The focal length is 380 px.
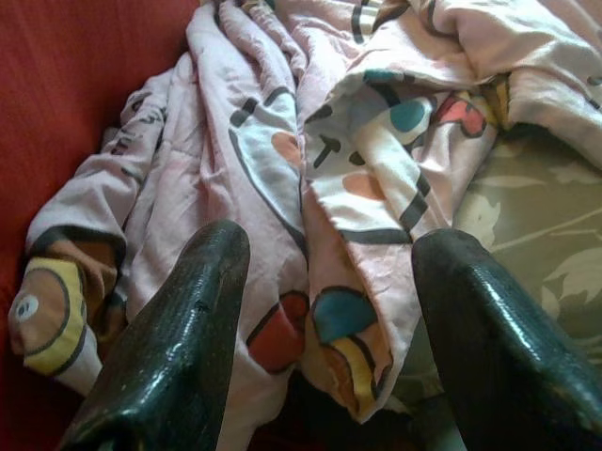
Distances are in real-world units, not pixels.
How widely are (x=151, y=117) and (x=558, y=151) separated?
33.2 cm

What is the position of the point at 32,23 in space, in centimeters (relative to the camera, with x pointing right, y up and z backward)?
(-15.5, 11.8, -21.8)

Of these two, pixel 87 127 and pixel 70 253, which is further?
pixel 87 127

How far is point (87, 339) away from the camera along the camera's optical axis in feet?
0.695

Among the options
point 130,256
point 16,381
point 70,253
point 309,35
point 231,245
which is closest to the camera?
point 231,245

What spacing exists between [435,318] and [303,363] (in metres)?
0.211

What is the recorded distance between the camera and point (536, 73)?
28.2 centimetres

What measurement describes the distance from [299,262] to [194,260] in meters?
0.185

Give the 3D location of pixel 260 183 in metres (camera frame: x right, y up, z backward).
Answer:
(-0.030, 0.032, -0.276)

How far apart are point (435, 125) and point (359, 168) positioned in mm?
77

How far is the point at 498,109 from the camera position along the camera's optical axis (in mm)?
307

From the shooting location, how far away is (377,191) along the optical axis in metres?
0.268

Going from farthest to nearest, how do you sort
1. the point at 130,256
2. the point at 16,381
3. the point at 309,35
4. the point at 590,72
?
the point at 309,35
the point at 590,72
the point at 130,256
the point at 16,381

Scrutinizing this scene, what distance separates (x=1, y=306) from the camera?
19.8 cm

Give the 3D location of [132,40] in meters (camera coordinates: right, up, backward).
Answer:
(-0.163, 0.181, -0.364)

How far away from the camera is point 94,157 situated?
0.931 feet

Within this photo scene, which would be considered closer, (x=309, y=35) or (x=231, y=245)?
(x=231, y=245)

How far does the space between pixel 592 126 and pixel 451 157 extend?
0.098 meters

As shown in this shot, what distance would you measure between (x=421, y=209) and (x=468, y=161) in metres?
0.075

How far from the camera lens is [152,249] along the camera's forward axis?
25.3cm

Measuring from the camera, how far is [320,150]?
290 millimetres

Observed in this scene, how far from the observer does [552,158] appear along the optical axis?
0.297 meters
